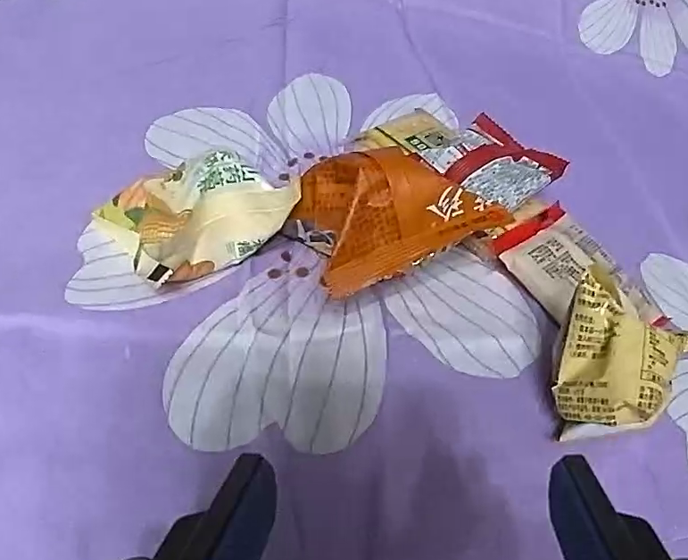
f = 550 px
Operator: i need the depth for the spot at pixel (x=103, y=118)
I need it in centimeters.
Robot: 28.1 centimeters
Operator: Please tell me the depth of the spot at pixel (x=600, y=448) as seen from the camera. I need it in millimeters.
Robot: 204 millimeters
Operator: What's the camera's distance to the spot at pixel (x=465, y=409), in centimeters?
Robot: 20.7 centimeters
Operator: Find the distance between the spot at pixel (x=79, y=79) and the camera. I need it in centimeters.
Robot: 30.2 centimeters
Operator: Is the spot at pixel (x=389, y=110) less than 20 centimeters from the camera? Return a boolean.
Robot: false
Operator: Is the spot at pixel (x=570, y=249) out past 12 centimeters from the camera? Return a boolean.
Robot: true
